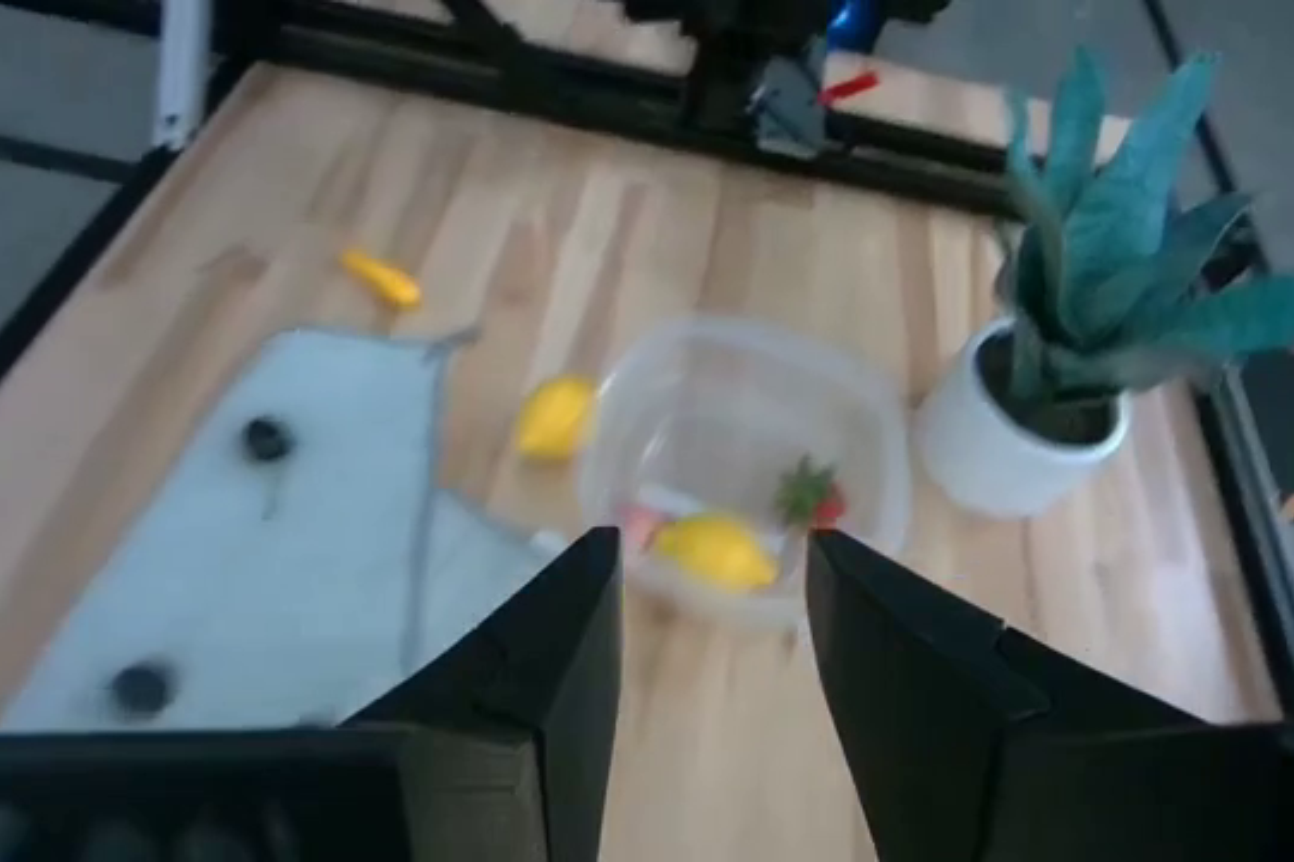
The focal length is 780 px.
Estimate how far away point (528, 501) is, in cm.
42.5
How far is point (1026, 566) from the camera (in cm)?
44.9
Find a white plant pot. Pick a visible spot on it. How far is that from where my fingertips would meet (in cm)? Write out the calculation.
Where the fingertips would meet: at (736, 561), depth ≈ 10.9 cm
White plant pot: at (1002, 470), depth ≈ 42.7 cm
Ahead = object depth − fingertip depth = 42.7 − 10.9 = 31.8 cm
Right of the fingertips ≈ 17.7 cm
Down from the fingertips ≈ 0.4 cm
Total distance = √(ahead² + right² + down²) = √(31.8² + 17.7² + 0.4²) = 36.4 cm
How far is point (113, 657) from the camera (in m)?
0.34
